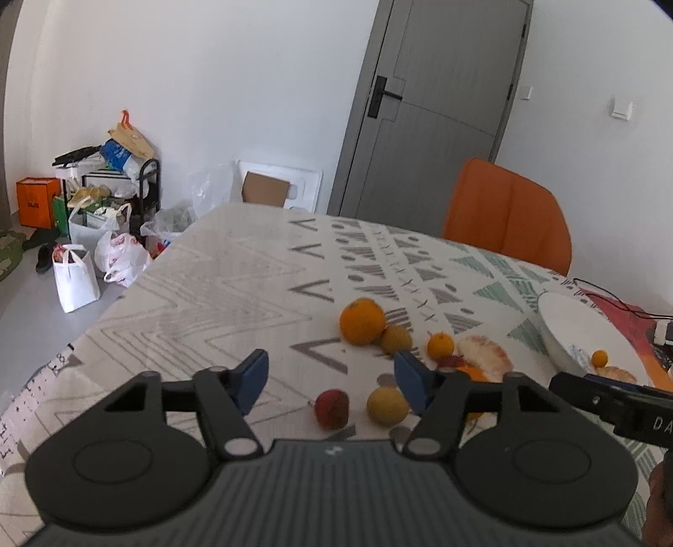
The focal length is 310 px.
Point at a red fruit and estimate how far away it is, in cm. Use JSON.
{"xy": [331, 408], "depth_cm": 17.4}
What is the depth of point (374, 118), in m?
1.459
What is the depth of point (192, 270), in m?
0.290
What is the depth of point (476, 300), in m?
0.365
